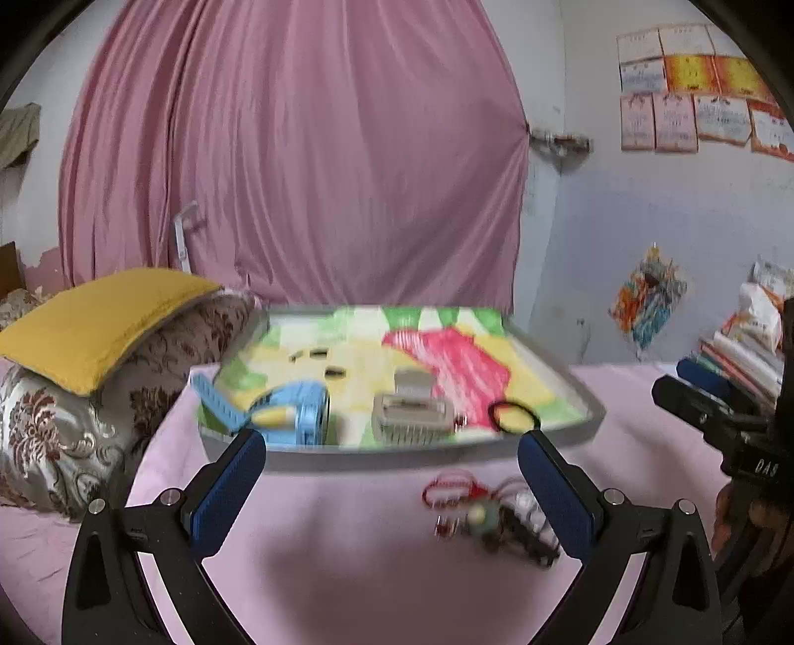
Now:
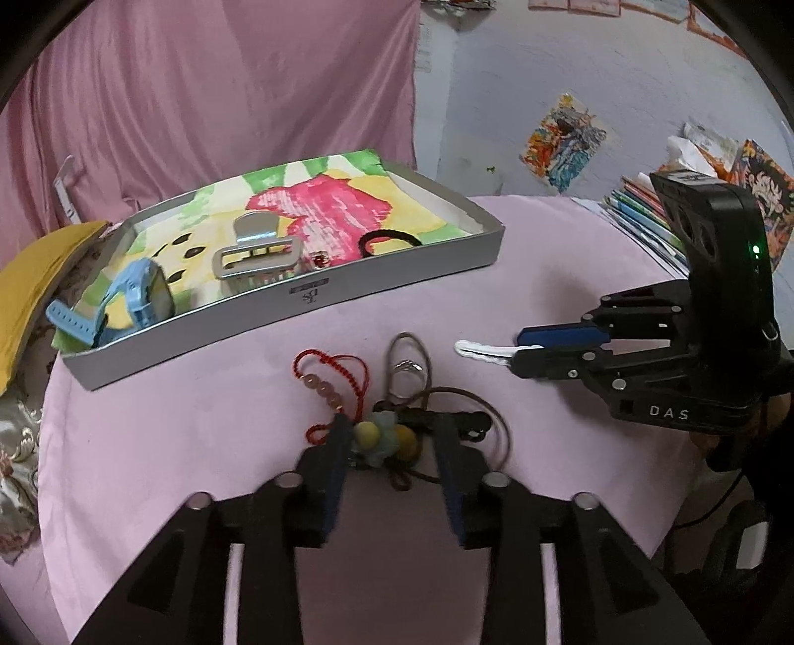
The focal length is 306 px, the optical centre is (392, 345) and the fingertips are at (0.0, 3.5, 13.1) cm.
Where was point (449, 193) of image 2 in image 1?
[558, 365]
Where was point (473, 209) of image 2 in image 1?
[580, 388]
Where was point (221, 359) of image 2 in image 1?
[368, 489]
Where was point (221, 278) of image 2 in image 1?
[381, 423]
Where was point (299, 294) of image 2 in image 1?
[449, 455]
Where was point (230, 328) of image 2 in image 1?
[381, 466]
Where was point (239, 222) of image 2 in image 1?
[400, 373]
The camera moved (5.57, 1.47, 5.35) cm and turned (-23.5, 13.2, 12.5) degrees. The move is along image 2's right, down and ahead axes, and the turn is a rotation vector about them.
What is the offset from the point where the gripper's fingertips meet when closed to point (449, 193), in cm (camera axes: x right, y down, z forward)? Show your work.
In image 1: (558, 365)
Lens distortion: too large to triangulate
Depth ≈ 28.5 cm
Right of the camera ≈ 6.0 cm
Down from the camera ≈ -15.7 cm
From the fingertips = (right, down, depth) − fingertips = (6.0, -15.7, 28.5) − (0.0, 3.5, 13.1) = (6.0, -19.2, 15.4) cm
Between the fingers? no
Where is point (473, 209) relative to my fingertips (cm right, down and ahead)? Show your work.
In image 1: (580, 388)
Lens distortion: too large to triangulate
Depth ≈ 26.2 cm
Right of the camera ≈ 7.7 cm
Down from the camera ≈ -12.8 cm
From the fingertips = (right, down, depth) − fingertips = (7.7, -12.8, 26.2) − (0.0, 3.5, 13.1) = (7.7, -16.3, 13.1) cm
Between the fingers? no
